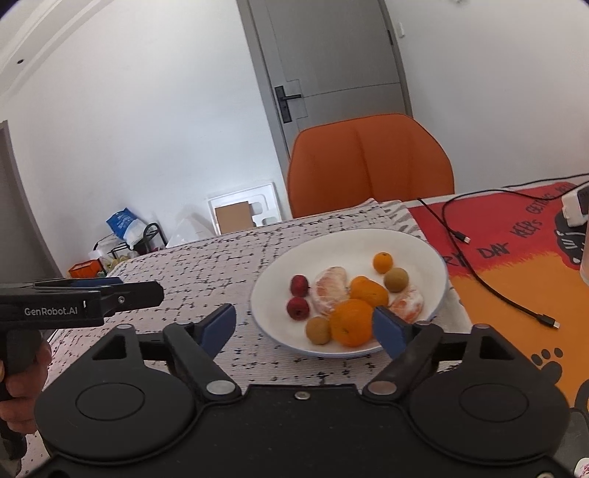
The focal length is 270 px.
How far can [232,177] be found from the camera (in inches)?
67.89

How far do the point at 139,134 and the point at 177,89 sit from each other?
1.397 ft

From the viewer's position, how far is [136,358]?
62 millimetres

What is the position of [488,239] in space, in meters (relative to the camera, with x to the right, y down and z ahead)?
(0.269, -0.005, 0.332)

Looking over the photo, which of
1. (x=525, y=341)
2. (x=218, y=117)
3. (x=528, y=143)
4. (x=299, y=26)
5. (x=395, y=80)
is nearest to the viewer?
(x=525, y=341)

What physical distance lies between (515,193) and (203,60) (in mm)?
1760

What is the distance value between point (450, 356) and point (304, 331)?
0.647ft

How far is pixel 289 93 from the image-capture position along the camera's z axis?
4.815ft

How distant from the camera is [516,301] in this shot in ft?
0.736

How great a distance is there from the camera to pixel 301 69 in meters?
1.398

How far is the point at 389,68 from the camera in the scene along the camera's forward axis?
4.493 feet

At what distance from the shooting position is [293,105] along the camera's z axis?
1.501 m

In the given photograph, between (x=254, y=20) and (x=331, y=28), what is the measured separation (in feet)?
1.542

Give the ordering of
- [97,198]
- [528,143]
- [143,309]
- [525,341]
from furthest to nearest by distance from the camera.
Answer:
[97,198], [528,143], [143,309], [525,341]

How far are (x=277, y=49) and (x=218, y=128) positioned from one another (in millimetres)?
626

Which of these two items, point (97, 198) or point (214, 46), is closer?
point (214, 46)

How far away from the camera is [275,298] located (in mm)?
303

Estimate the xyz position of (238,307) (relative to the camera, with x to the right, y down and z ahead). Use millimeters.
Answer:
(-80, 80, 332)

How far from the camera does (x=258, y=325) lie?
240 mm

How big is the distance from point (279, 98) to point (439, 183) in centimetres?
118.0

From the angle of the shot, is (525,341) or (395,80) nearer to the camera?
(525,341)

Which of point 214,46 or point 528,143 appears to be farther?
point 214,46

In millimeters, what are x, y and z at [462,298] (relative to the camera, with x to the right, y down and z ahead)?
(173, 60, 258)
